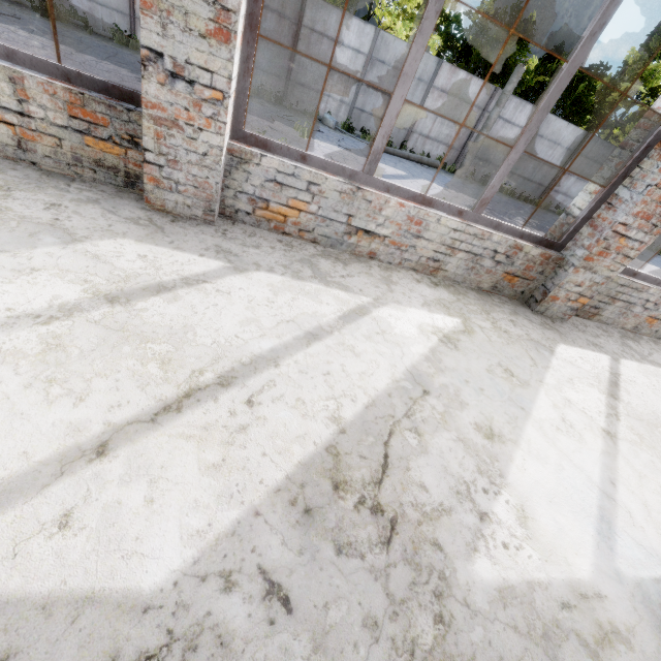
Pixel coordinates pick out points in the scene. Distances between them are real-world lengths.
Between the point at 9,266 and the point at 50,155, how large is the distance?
1423 mm

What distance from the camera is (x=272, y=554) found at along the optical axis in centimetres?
140

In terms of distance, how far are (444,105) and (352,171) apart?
1601cm

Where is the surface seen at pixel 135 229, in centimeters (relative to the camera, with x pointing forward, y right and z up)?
(268, -158, 82)

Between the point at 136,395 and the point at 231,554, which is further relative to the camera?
the point at 136,395

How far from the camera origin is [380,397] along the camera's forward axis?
226 centimetres

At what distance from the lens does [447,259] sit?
12.5 ft

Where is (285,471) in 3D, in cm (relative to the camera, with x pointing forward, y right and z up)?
(167, -23, -71)

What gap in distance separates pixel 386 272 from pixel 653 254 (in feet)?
83.0

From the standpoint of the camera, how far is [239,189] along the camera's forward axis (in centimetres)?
311

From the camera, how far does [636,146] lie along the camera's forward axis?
3404 mm

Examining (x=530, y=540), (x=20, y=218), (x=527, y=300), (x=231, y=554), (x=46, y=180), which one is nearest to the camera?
(x=231, y=554)

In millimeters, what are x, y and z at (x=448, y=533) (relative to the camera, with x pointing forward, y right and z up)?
(1723, 616, -1058)

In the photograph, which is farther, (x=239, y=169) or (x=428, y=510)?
(x=239, y=169)

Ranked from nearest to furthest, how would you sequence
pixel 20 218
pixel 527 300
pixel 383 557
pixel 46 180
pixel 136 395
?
pixel 383 557, pixel 136 395, pixel 20 218, pixel 46 180, pixel 527 300

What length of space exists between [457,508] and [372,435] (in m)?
0.60

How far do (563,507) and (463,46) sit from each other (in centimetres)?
2386

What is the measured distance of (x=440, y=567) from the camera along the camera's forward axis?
1.59 m

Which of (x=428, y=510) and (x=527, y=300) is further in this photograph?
(x=527, y=300)

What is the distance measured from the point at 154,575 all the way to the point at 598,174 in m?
5.20

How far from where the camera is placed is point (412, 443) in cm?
206

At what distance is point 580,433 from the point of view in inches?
107

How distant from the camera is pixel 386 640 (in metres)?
1.32
